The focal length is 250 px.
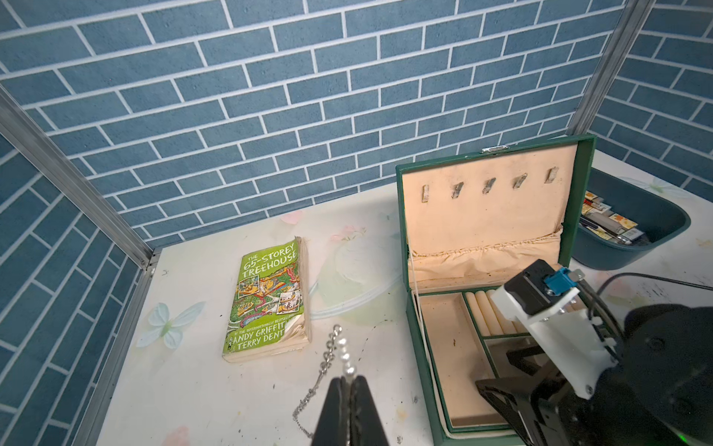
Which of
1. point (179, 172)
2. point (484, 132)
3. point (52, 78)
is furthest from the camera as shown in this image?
point (484, 132)

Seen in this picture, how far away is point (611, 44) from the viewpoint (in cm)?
58.8

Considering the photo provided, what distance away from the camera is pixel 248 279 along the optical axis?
18.00 inches

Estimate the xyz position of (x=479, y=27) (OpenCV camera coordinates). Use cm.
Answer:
(26.3, -39.9, 50.2)

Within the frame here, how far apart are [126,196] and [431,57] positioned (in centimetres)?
69.8

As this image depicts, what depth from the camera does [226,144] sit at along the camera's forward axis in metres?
0.517

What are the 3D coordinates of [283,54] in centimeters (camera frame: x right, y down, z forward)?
(-11.6, -30.9, 44.7)

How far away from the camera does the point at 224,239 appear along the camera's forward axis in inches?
23.17

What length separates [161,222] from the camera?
0.590 m

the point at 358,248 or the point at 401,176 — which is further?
the point at 358,248

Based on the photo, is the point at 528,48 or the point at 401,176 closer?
the point at 401,176

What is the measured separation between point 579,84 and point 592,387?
0.789 m

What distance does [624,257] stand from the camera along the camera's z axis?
37.0 centimetres

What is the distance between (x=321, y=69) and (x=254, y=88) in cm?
13.0

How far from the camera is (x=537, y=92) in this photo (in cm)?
62.8

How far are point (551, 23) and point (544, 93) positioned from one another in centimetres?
14.9

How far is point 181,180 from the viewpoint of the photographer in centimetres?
54.2
